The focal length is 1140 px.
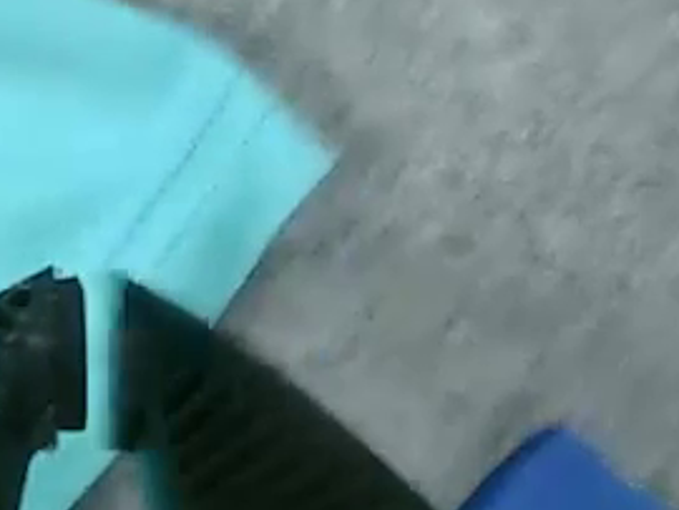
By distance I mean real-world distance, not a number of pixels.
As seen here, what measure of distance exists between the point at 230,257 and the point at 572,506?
0.273 ft

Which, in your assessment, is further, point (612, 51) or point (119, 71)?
point (612, 51)

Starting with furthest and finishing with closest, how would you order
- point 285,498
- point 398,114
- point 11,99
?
point 398,114
point 11,99
point 285,498

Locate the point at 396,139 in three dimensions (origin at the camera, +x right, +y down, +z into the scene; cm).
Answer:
(1.0, -2.1, 21.0)

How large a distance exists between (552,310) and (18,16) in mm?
115

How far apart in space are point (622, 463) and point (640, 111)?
0.070 meters

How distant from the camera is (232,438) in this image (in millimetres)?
106

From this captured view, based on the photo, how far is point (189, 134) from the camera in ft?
0.618

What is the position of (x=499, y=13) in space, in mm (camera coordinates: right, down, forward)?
(28, -43, 210)

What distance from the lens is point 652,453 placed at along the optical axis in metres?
0.245

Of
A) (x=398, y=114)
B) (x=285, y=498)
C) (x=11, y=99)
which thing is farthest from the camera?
(x=398, y=114)

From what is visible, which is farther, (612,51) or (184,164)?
(612,51)

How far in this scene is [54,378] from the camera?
12.2cm

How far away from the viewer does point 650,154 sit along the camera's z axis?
227 mm

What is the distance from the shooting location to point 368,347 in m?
0.219

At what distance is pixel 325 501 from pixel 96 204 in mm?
98

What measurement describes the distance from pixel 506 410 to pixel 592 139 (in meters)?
0.054

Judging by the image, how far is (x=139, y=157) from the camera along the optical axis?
0.609 feet

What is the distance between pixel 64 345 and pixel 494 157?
114 millimetres

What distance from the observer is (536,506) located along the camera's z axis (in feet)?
0.748

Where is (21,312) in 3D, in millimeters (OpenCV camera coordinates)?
(-34, 7, 122)

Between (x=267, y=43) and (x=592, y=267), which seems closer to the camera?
(x=267, y=43)

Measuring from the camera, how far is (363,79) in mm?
205
